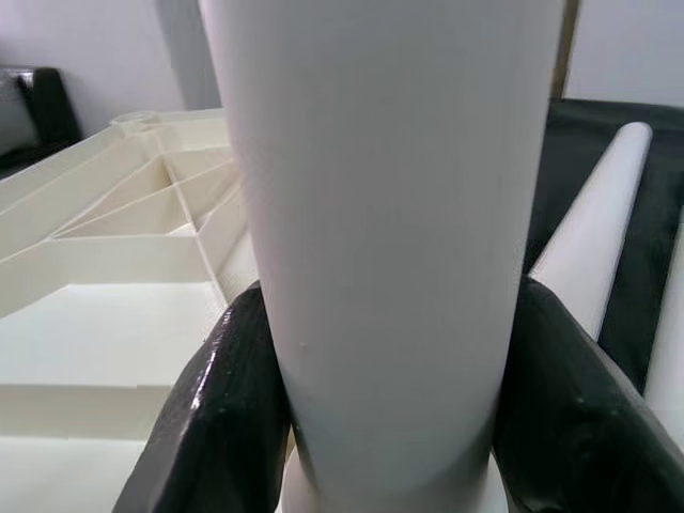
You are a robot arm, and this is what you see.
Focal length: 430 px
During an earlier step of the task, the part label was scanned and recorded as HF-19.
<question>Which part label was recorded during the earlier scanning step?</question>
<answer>HF-19</answer>
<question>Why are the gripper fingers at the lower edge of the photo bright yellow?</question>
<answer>The gripper fingers are not bright yellow; they are black.</answer>
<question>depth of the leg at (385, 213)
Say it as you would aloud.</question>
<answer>five centimetres</answer>
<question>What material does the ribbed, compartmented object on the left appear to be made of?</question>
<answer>Pale, cream-coloured plastic</answer>
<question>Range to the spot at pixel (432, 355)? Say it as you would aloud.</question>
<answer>six centimetres</answer>
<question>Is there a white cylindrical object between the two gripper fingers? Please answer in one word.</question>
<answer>Yes</answer>
